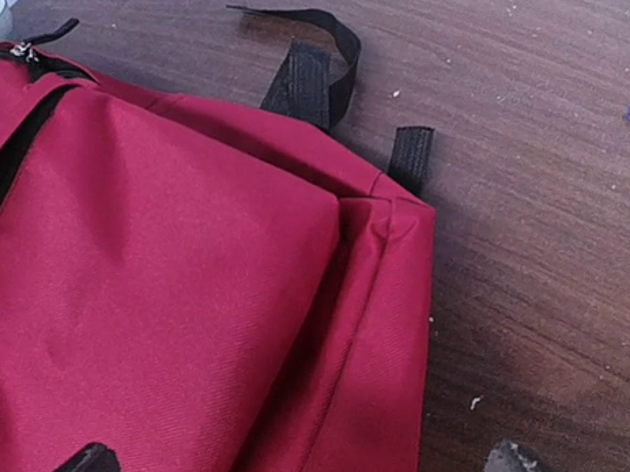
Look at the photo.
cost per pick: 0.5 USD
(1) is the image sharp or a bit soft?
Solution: a bit soft and grainy
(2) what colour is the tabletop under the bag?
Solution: The tabletop is dark brown.
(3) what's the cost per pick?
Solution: 0.5 USD
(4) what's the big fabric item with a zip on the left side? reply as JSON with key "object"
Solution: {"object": "bag"}
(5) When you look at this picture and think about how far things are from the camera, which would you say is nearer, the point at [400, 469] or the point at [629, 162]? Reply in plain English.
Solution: When the point at [400, 469] and the point at [629, 162] are compared by distance to the camera, the closer is the point at [400, 469].
